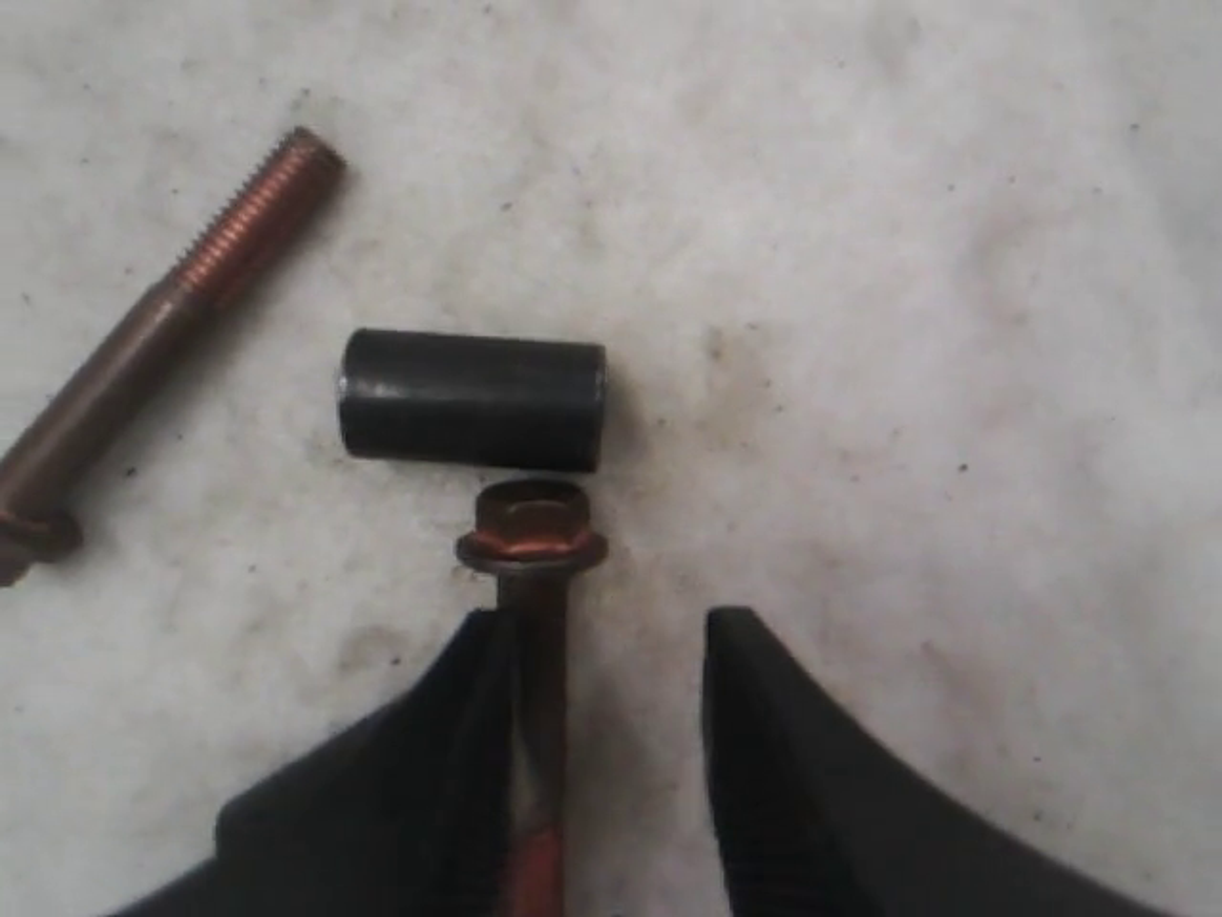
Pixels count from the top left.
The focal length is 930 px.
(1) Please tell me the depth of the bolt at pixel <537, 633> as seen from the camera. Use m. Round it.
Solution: Approx. 0.12 metres.
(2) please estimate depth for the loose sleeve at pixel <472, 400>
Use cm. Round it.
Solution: Approx. 12 centimetres.
